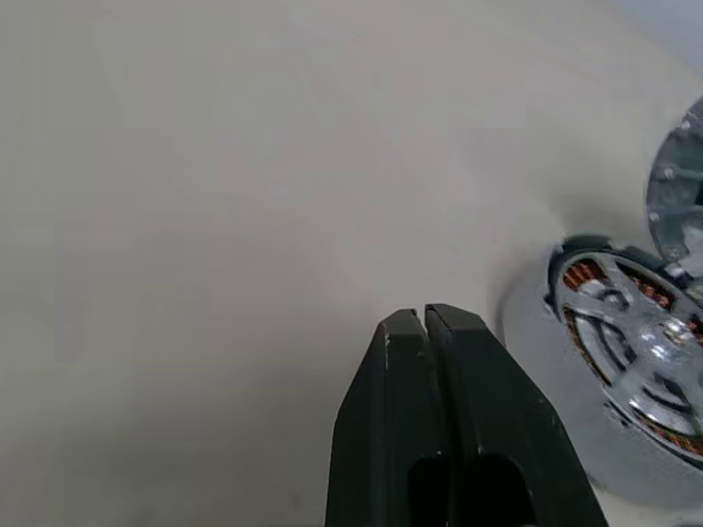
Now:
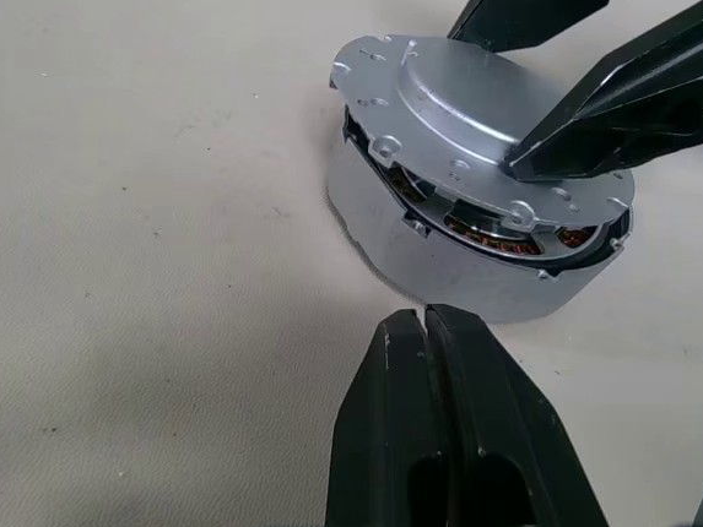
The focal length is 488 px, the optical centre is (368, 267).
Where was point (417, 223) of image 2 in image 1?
moved
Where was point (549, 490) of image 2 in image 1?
on the gripper
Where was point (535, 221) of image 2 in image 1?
moved
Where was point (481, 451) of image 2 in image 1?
on the gripper
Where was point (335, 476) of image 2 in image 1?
on the gripper
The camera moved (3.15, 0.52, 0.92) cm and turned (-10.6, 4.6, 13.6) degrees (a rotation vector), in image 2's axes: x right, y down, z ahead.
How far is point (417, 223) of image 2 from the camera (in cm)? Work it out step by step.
In image 1: it moved, so can't triangulate
Estimated depth ≈ 12.5 cm
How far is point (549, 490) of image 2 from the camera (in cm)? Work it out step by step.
In image 1: it moves with the camera, so can't triangulate
Estimated depth ≈ 5.6 cm
